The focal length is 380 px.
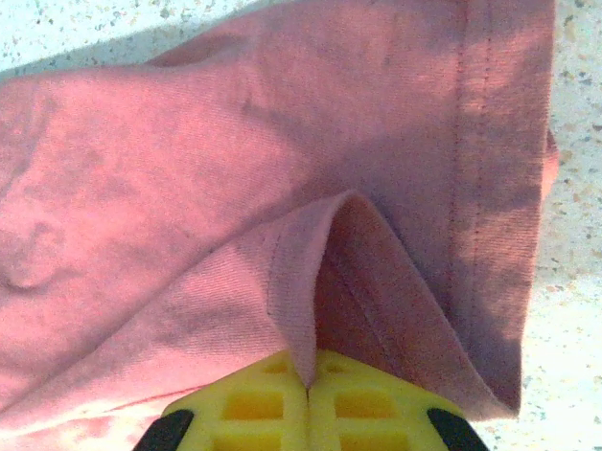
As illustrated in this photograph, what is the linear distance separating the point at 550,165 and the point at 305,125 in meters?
0.07

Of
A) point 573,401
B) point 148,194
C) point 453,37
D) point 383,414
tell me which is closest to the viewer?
point 383,414

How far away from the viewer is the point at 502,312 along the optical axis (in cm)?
9.8

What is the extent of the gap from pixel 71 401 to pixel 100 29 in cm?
15.8

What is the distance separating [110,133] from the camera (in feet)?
0.47

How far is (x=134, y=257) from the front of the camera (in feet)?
0.50

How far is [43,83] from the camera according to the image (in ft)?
0.49

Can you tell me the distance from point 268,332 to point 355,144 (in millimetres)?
60

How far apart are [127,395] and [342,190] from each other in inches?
4.30

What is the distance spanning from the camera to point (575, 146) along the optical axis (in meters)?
0.11

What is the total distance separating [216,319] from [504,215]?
85mm

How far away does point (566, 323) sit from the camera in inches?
4.47

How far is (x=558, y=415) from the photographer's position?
11.8cm

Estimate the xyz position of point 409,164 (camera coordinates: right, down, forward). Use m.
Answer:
(0.030, -0.017, 0.105)

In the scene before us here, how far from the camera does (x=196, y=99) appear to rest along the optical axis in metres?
0.12

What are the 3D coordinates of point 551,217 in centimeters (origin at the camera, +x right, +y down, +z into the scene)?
(7.5, -0.2, 11.1)

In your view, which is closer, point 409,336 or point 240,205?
point 409,336

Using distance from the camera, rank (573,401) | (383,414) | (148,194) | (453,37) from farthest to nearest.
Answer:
(148,194)
(573,401)
(453,37)
(383,414)

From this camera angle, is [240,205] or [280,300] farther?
[240,205]

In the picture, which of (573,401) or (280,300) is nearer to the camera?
(280,300)

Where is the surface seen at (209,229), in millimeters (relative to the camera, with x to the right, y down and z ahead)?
(-33, 1, 136)

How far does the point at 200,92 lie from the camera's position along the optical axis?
4.89 inches
